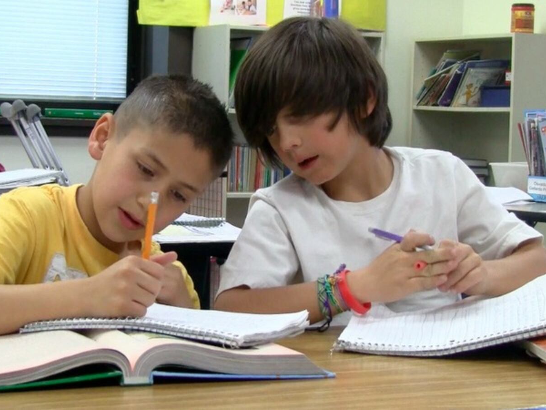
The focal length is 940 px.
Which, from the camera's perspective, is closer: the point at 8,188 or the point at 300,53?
the point at 300,53

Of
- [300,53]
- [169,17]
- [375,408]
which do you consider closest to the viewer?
[375,408]

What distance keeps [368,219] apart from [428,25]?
3.80 m

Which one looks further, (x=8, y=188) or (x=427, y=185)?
(x=8, y=188)

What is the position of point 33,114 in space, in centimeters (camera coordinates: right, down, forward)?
(-83, -31, 325)

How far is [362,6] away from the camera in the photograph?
4737 millimetres

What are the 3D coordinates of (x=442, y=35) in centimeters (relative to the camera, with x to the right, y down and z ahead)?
(90, -90, 504)

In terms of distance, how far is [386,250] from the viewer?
1.18 metres

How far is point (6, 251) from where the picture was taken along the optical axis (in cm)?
117

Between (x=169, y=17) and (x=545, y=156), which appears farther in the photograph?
(x=169, y=17)

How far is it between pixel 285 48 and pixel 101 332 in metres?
0.56

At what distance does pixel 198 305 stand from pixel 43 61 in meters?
3.60

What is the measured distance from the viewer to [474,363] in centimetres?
100

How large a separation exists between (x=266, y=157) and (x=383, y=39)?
348 centimetres

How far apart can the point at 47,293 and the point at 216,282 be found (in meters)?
1.21

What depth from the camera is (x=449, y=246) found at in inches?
45.6

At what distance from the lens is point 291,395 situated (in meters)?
0.82

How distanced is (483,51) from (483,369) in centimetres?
407

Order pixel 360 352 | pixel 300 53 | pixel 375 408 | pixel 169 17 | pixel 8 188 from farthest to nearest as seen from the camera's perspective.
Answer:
pixel 169 17, pixel 8 188, pixel 300 53, pixel 360 352, pixel 375 408

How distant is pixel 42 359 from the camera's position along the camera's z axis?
80 centimetres

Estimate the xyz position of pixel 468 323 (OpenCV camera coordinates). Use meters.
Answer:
(0.22, 0.14, 1.08)

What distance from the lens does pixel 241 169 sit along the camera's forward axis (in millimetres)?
4599

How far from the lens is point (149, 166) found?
1.18 meters
